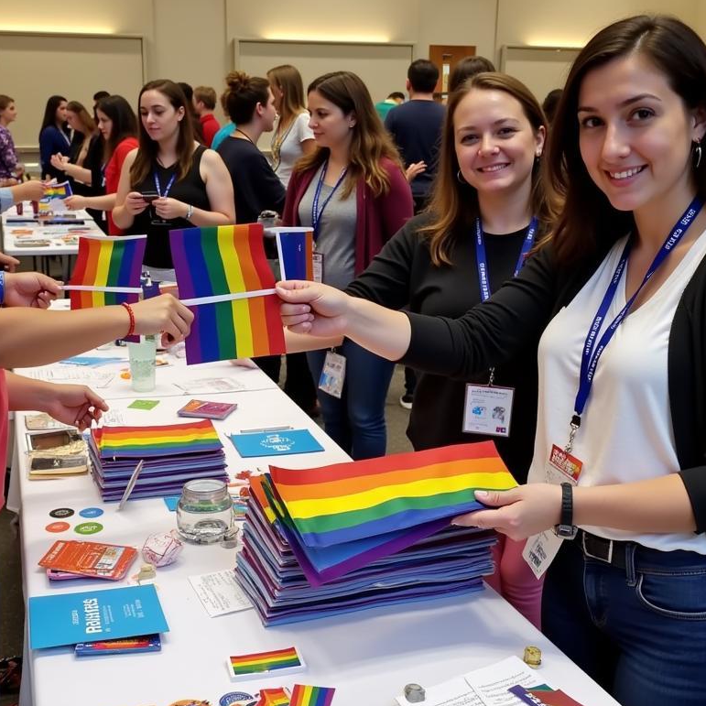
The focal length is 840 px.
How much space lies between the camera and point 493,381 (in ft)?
6.13

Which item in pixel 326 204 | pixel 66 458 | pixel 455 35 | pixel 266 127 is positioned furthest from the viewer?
pixel 455 35

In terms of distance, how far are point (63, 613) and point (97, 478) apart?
52 centimetres

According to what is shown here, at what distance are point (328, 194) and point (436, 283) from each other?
1514 millimetres

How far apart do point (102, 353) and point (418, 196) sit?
320 centimetres

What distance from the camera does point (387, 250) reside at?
6.94 feet

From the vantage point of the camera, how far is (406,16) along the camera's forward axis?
10112 mm

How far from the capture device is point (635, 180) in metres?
1.26

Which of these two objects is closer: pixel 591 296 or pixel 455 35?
pixel 591 296

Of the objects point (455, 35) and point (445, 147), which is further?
point (455, 35)

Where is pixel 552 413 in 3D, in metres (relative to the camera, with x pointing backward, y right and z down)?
(-1.37, 0.32, 0.10)

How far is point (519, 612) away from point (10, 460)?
226cm

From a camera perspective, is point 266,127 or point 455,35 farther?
point 455,35

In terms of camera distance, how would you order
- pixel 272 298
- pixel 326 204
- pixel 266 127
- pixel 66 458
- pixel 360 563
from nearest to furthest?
pixel 360 563 → pixel 272 298 → pixel 66 458 → pixel 326 204 → pixel 266 127

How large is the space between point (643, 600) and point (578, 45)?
10694 millimetres

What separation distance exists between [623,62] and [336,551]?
825 mm

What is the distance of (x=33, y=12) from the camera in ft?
29.6

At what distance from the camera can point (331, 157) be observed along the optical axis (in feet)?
11.3

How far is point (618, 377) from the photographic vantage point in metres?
1.22

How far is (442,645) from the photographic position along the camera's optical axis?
1.25 m

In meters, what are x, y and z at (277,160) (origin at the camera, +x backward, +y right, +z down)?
(-5.27, -0.47, -1.20)

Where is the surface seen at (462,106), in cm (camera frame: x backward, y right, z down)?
(-200, 26, -58)

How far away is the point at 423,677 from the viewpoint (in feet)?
3.86
